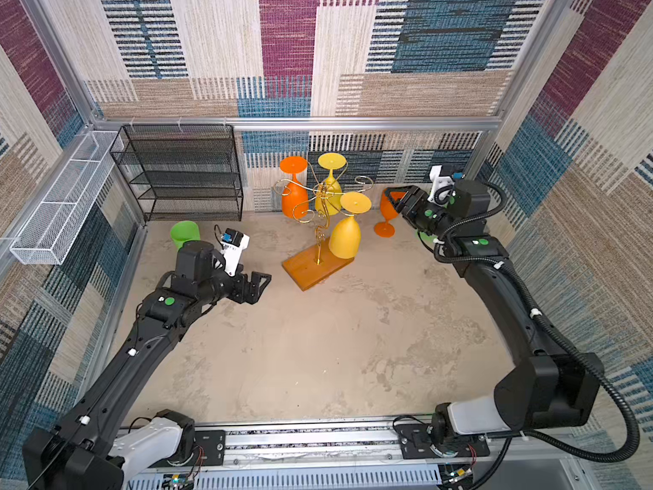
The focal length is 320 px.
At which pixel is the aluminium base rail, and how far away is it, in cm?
(352, 457), 73.9 cm
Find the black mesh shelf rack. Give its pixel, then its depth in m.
(177, 172), 1.130 m
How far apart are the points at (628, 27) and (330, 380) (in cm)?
97.3
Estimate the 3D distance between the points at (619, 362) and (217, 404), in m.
0.873
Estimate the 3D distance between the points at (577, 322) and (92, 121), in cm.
134.8
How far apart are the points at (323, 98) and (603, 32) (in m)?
0.613
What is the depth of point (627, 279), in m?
0.631
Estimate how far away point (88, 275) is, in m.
0.931
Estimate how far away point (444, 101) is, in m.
0.956
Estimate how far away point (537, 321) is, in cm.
46.3
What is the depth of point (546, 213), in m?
0.824
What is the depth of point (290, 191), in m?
0.931
